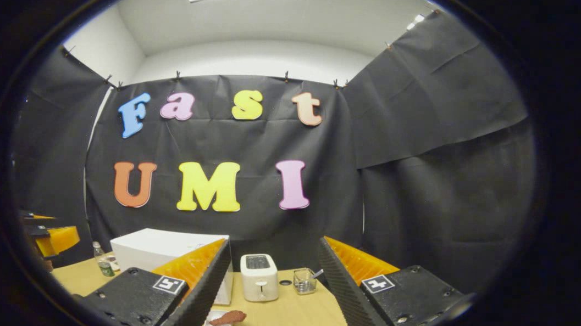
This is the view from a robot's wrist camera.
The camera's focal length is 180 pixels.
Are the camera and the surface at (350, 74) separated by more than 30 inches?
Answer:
yes
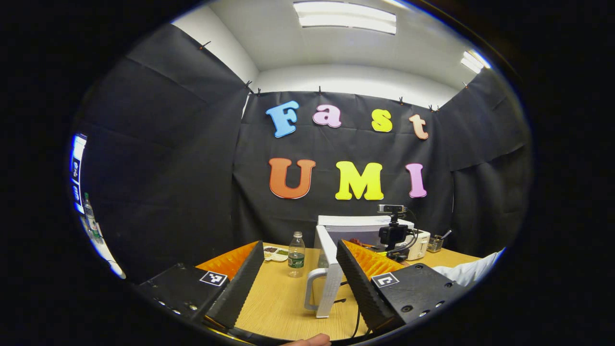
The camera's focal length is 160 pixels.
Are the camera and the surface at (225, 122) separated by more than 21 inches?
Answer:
yes
